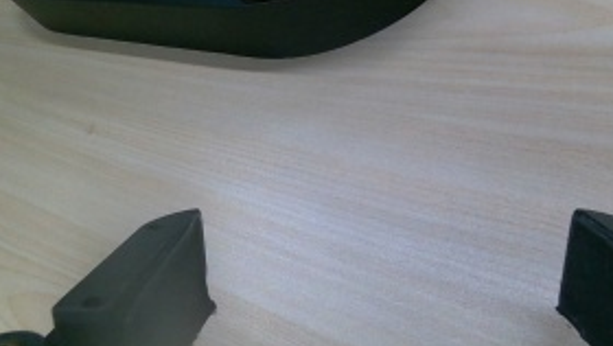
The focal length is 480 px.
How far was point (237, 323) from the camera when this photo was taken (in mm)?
155

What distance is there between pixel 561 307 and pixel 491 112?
0.221 ft

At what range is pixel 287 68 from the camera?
202 millimetres

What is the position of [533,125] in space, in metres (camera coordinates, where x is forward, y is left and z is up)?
(0.147, -0.072, 0.015)

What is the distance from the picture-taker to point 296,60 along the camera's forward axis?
0.202 metres

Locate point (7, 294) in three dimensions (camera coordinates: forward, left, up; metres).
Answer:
(0.203, 0.124, -0.051)

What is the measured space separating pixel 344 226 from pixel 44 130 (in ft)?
0.573

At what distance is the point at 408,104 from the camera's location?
0.558 feet

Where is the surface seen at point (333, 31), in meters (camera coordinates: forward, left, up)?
(0.188, -0.011, 0.054)

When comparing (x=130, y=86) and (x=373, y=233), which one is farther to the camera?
(x=130, y=86)

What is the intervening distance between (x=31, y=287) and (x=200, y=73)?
11.5cm

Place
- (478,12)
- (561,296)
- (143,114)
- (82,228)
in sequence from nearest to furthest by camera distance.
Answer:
1. (561,296)
2. (478,12)
3. (82,228)
4. (143,114)

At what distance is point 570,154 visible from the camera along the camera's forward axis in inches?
5.45

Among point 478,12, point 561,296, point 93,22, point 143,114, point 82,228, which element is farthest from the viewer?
point 93,22

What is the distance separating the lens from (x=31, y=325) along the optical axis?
0.618 ft

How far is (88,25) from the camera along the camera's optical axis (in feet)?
0.850

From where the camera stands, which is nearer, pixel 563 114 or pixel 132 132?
pixel 563 114

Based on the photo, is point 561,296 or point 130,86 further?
point 130,86

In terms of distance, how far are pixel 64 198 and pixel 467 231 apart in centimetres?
17.4

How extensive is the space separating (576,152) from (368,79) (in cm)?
7.8

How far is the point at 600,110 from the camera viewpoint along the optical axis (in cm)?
14.1

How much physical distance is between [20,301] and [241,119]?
0.383 feet

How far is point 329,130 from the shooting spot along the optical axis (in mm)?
178
